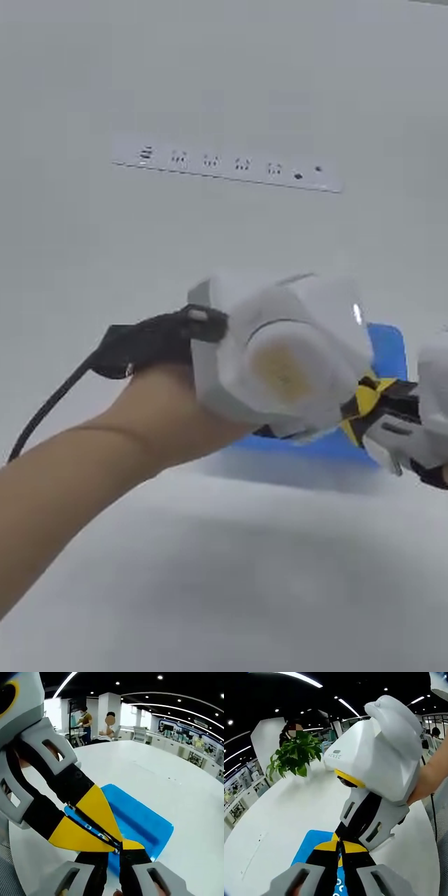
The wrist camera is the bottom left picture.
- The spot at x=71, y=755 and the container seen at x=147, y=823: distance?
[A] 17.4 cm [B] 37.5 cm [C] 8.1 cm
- A
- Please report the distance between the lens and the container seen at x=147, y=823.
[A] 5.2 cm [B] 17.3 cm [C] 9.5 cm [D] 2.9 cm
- B
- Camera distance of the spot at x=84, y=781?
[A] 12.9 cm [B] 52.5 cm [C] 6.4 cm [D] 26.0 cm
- C
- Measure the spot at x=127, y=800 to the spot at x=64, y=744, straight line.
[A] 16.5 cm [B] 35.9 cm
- A
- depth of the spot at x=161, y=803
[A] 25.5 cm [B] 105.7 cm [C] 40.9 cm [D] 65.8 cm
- A
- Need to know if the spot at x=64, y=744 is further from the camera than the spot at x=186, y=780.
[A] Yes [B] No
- B
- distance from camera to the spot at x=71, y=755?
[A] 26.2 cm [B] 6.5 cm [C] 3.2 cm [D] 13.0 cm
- B
